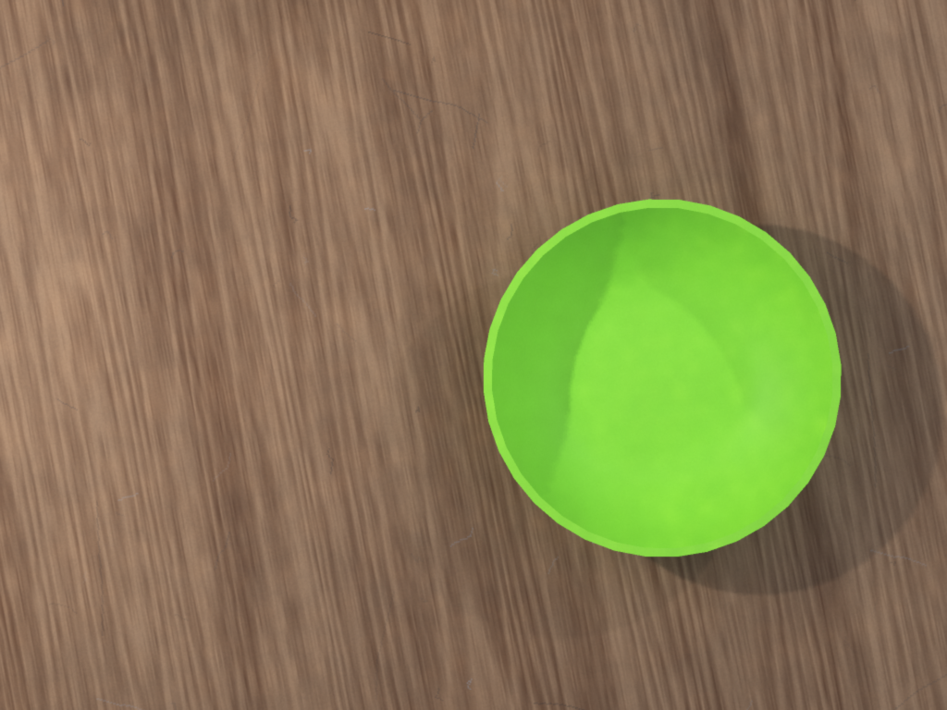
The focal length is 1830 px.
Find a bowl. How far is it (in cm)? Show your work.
Location: (662, 377)
Opposite edges: (484, 378), (840, 378)
Span in the image = 840 - 484 = 356 px
Real span ≈ 12.6 cm
Depth = focal length · real span / span in the image = 1830 · 12.6 / 356 = 64.8 cm
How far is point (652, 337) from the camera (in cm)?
67.8
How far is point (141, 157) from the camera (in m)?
0.684
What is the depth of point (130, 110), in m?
0.685
